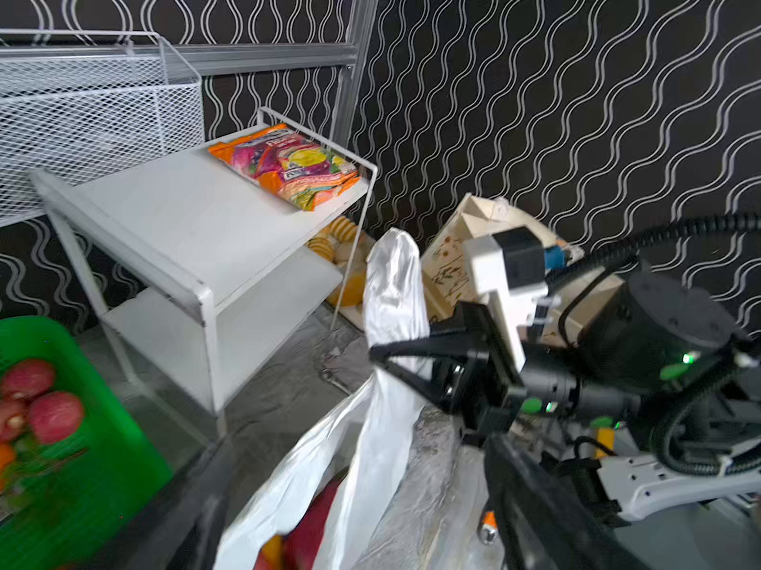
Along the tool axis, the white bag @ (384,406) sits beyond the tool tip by 13.9 centimetres.
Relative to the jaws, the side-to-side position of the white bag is 2.2 centimetres right.
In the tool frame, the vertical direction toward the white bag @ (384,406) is down.
